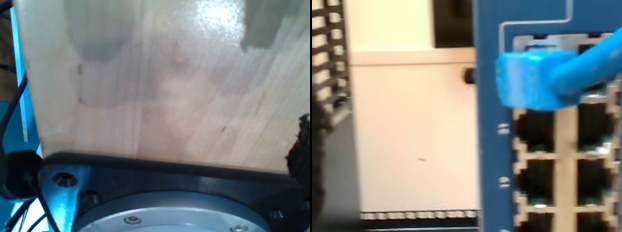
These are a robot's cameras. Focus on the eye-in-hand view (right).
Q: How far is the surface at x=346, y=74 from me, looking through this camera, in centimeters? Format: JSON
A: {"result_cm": 54.9}
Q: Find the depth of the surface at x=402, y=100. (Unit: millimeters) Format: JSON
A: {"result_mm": 2317}
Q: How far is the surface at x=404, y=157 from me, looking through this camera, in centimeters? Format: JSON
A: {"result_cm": 240.1}
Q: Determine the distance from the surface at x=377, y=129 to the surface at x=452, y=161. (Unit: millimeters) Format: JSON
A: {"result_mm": 324}
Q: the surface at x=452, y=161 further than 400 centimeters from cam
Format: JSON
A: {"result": false}
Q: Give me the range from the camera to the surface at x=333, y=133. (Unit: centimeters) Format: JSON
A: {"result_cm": 52.4}
